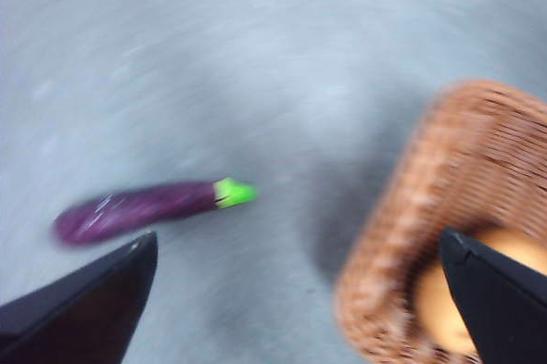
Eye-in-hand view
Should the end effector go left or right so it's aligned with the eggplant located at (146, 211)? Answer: left
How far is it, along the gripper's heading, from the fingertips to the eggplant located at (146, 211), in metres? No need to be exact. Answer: 0.21 metres
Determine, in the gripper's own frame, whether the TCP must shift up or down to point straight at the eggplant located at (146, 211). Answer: down
